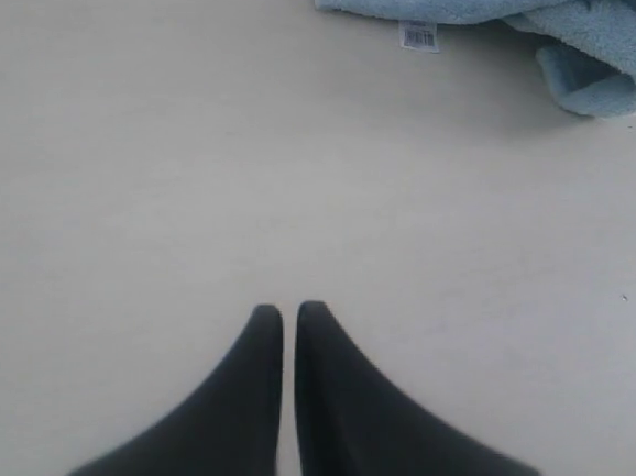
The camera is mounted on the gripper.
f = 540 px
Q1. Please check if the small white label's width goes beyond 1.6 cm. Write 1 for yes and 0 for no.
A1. 1

